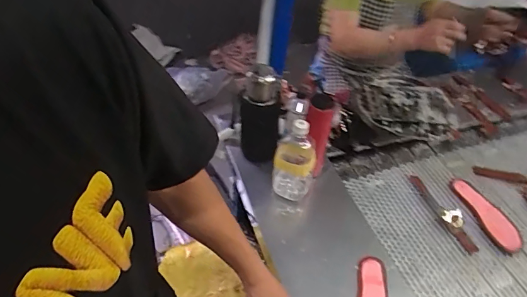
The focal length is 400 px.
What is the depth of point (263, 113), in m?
0.95
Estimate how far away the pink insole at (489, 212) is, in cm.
97.9
